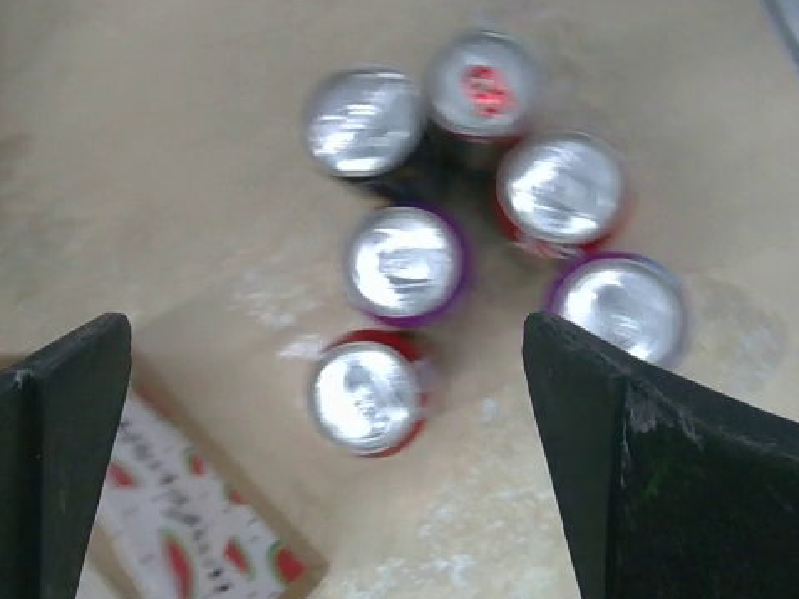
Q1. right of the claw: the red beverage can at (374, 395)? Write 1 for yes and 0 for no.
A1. 1

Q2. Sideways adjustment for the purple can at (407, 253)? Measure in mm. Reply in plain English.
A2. About 39 mm right, I think.

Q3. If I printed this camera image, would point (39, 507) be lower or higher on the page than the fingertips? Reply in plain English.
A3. In the camera image, point (39, 507) appears lower than the fingertips.

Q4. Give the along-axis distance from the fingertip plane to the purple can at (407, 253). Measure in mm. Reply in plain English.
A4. The purple can at (407, 253): 121 mm.

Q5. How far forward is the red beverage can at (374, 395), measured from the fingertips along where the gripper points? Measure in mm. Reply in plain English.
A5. That'd be 66 mm.

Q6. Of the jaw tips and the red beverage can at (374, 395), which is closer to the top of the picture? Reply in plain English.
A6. The jaw tips are closer to the top edge than the red beverage can at (374, 395).

